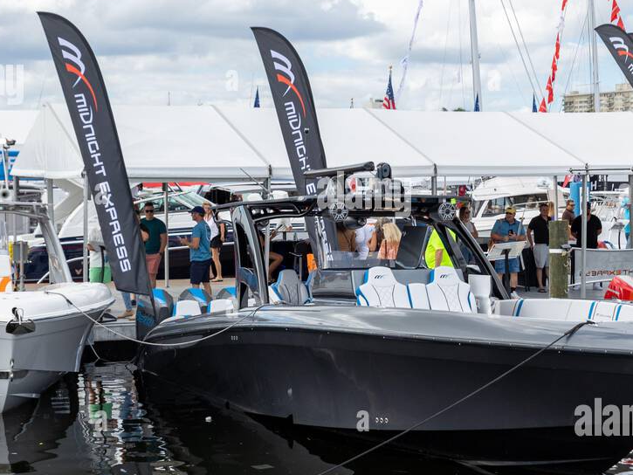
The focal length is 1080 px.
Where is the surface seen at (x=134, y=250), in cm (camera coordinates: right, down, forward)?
(-194, 14, 1164)

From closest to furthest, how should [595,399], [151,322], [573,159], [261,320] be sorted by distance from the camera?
[595,399] → [261,320] → [151,322] → [573,159]

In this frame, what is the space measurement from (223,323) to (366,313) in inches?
66.5

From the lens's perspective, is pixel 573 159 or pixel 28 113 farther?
pixel 28 113

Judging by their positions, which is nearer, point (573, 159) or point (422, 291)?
point (422, 291)

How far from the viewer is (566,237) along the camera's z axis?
14.1 m

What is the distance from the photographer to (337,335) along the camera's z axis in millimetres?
7600

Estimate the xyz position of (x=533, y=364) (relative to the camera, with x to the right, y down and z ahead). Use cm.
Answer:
(138, 81, 682)

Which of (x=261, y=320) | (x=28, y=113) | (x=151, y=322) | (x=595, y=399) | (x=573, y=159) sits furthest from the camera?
(x=28, y=113)

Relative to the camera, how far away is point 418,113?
16693mm

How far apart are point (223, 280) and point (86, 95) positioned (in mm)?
8297

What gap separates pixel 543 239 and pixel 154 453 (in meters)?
10.3

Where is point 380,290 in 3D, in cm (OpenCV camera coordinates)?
(50, 42, 849)

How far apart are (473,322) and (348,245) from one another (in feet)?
11.3

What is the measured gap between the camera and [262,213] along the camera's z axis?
32.2ft

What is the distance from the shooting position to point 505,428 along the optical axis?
7.17 meters

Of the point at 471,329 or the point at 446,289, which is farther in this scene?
the point at 446,289

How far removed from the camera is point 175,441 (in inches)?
358

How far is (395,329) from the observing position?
734 centimetres

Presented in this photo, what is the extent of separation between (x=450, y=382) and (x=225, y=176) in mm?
7089

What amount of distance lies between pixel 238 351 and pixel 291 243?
2.84 m

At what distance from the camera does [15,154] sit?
22.1 meters

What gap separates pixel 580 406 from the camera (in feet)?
22.3
